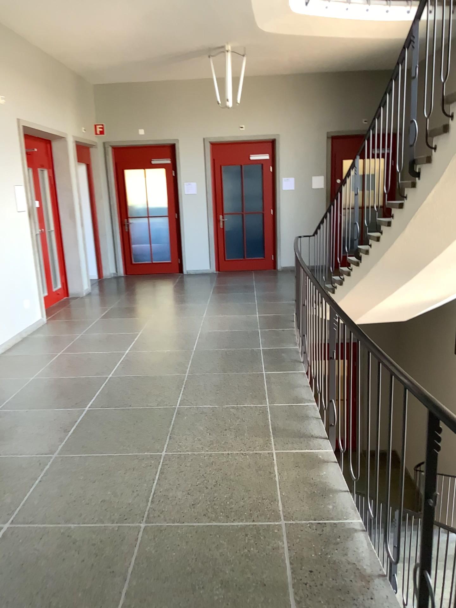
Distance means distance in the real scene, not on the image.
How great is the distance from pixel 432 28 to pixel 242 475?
2962 mm

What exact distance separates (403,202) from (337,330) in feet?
4.75

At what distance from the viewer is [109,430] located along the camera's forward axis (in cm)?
347

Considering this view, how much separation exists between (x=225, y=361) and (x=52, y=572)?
8.90 feet

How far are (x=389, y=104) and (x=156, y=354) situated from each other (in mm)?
3060

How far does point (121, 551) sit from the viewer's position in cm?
231

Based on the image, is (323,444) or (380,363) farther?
(323,444)

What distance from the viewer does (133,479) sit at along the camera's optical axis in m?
2.87

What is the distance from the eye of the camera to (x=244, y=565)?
2197mm

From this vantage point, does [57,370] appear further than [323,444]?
Yes

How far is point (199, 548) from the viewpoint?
7.58 feet

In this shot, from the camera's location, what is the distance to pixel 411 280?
15.8 ft

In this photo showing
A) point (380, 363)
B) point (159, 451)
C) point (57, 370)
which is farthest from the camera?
point (57, 370)

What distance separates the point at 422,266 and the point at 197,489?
287cm

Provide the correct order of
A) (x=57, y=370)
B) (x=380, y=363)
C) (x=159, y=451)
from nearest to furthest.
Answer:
1. (x=380, y=363)
2. (x=159, y=451)
3. (x=57, y=370)

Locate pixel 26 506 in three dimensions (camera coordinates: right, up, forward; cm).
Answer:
(-106, -110, 266)

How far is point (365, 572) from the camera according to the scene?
2.12m

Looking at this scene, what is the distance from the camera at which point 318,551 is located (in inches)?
89.1

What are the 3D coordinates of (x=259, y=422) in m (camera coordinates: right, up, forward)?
(0.22, -0.88, 3.53)

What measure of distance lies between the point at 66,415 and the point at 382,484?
2432mm

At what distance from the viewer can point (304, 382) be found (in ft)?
13.7

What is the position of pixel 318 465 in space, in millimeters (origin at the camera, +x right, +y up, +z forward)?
(536, -989, 2967)
